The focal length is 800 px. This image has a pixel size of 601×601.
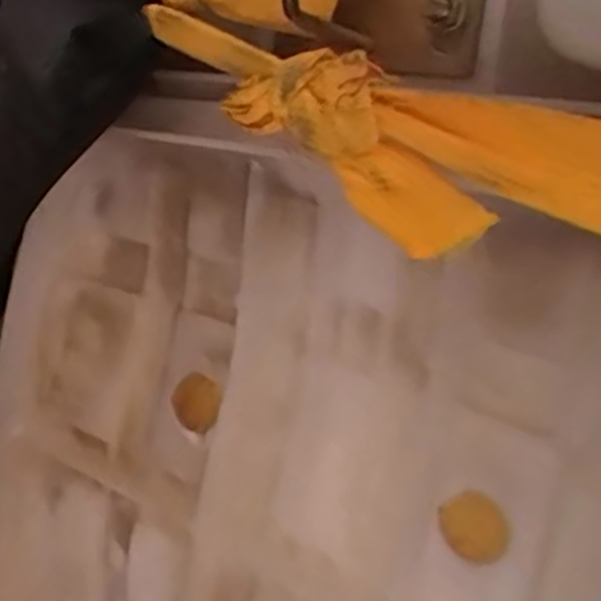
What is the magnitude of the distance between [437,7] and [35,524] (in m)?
0.259

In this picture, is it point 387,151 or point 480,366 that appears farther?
point 480,366

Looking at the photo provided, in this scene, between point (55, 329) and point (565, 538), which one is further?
point (55, 329)

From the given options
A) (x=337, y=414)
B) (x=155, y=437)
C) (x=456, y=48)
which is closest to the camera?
(x=456, y=48)

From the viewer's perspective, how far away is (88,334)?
32.0 centimetres

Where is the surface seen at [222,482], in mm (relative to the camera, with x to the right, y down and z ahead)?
(-28, 63, 288)

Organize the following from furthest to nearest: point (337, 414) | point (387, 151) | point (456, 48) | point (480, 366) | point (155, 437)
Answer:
1. point (155, 437)
2. point (337, 414)
3. point (480, 366)
4. point (456, 48)
5. point (387, 151)

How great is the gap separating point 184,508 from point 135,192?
11.8 cm

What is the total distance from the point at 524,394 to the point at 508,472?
0.073ft

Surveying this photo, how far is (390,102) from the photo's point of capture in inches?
7.60

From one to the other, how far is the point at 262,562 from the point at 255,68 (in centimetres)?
16.4

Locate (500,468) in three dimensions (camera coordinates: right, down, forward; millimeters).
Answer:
(54, 45, 240)

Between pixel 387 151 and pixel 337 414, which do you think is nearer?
pixel 387 151

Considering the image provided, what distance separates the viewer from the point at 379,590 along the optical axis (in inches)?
10.16

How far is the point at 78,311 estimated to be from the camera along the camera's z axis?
0.322m

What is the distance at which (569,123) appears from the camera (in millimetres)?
171

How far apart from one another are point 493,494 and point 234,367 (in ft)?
0.306

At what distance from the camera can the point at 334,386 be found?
0.882ft

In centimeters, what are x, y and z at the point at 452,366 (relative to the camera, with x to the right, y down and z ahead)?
(4.3, 1.8, 24.4)

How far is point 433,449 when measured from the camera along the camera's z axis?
250 millimetres

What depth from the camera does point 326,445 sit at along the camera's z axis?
26.9 cm

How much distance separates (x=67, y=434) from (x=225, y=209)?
4.83 inches

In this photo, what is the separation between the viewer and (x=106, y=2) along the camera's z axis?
242mm
